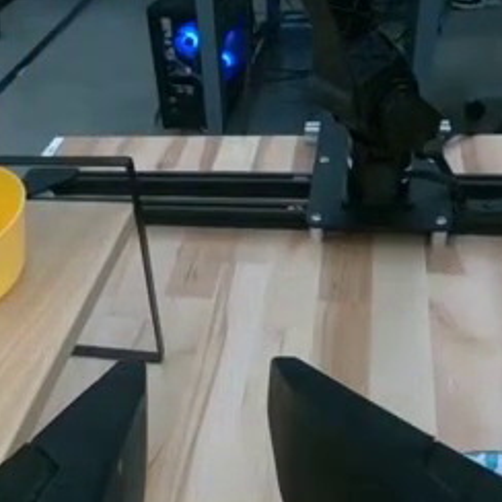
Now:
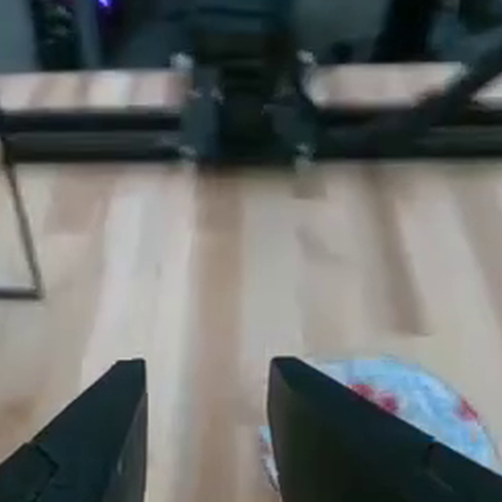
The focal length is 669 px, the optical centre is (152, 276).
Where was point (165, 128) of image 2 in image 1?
[293, 195]
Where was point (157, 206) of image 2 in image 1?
[282, 273]
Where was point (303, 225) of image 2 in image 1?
[438, 301]
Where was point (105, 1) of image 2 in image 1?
[230, 60]
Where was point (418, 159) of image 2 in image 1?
out of view
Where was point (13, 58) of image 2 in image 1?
[139, 116]
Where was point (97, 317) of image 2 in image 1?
[218, 385]
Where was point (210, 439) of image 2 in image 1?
out of view
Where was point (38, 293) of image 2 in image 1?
[161, 355]
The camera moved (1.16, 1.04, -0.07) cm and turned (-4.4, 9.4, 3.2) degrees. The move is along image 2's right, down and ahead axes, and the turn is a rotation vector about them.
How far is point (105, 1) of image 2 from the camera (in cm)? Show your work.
Match in image 1: (230, 60)
Lens distortion: small
With the camera's turn undone = (230, 60) rotated by (4.4, -9.4, -3.2) degrees = (107, 2)
Shift in x = 107 − 105 = 2 px, too small to triangulate
Depth ≈ 246.2 cm
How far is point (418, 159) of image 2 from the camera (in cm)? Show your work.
Match in image 1: out of view, so can't triangulate
Depth ≈ 62.1 cm
